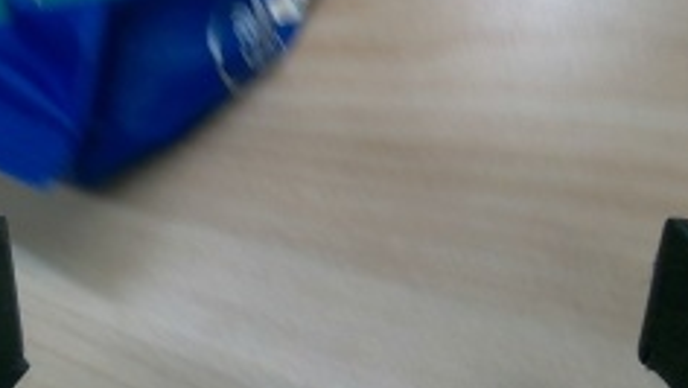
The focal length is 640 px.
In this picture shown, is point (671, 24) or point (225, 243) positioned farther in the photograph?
point (671, 24)

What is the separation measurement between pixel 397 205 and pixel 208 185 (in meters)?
0.041

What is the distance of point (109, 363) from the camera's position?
0.114 meters

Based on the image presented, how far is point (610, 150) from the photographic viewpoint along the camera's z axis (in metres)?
0.145

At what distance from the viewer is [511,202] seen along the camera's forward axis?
13.7cm

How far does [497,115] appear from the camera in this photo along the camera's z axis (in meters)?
0.150

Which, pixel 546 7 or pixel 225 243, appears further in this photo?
pixel 546 7

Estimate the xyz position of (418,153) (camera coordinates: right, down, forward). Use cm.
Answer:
(1.6, -0.9, 14.4)

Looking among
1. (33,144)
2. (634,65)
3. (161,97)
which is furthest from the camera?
(634,65)

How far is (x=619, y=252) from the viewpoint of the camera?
0.431 feet

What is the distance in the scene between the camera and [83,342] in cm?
11.6

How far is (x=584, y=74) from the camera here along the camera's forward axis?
0.515 ft

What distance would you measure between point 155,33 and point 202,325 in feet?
0.200

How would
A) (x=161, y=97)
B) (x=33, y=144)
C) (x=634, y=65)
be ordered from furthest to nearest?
(x=634, y=65) → (x=161, y=97) → (x=33, y=144)

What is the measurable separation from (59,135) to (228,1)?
0.166 ft

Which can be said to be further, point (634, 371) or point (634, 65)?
point (634, 65)

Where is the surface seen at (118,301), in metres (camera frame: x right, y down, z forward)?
(-0.045, 0.021, 0.121)

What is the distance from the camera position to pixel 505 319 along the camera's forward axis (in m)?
0.123

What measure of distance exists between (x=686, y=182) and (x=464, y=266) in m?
0.052

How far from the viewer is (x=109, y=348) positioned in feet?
0.378

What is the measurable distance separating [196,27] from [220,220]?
42 millimetres

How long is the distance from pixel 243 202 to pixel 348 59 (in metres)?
0.048

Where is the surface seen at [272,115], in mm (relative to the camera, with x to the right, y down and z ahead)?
(-17, -19, 149)
